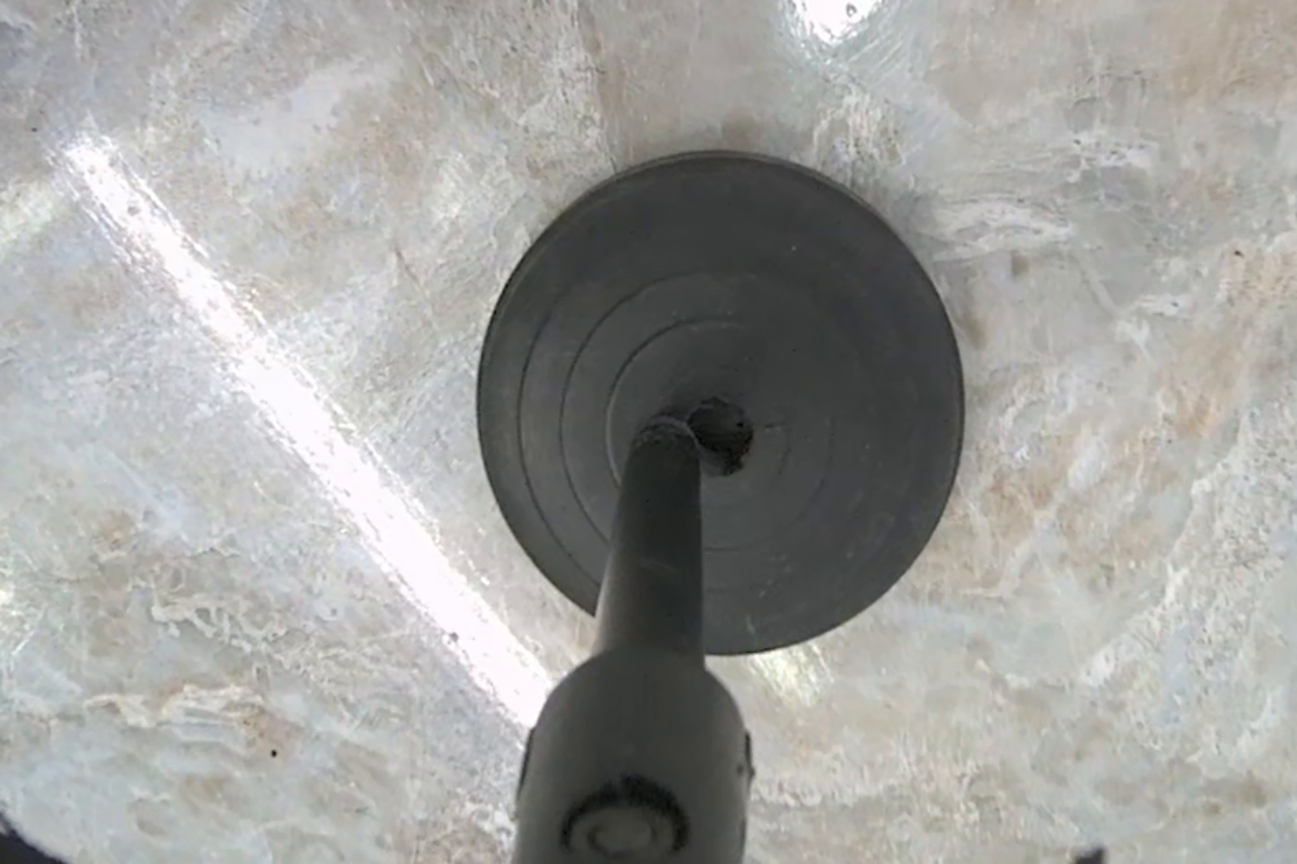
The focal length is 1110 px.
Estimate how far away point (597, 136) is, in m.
0.255
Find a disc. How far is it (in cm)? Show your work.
Pixel: (725, 300)
Edges: (491, 317), (953, 478)
Size in pixels = sqrt((953 - 491)**2 + (478 - 317)**2) = 489 px
Real size ~ 11.3 cm
Distance = focal length * real size / size in pixels = 1110 * 11.3 / 489 = 25.7 cm
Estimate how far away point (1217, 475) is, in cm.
27.5
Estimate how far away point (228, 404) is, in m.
0.267
